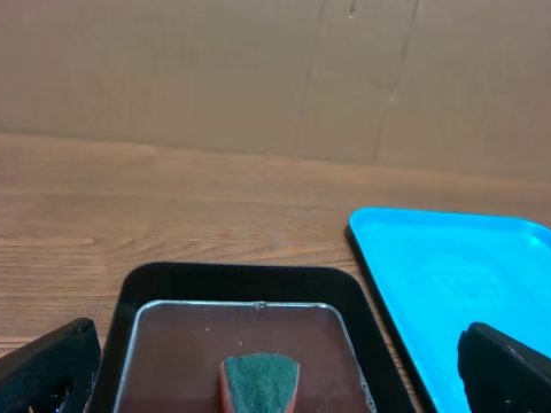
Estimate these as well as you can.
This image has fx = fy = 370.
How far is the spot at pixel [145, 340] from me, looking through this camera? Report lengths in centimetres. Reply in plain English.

Measured from the camera, the spot at pixel [145, 340] is 28.0 cm away.

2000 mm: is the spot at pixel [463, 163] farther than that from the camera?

No.

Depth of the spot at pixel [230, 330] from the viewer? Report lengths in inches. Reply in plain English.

Seen from the camera, the spot at pixel [230, 330] lies at a depth of 11.8 in.

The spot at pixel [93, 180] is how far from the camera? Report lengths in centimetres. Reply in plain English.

The depth of the spot at pixel [93, 180] is 47.3 cm.

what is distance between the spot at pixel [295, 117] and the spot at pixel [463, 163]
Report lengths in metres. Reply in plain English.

The 3D distance between the spot at pixel [295, 117] and the spot at pixel [463, 163] comes to 0.339 m.

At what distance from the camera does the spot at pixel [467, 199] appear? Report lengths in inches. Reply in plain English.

The camera sees the spot at pixel [467, 199] at a depth of 23.4 in.

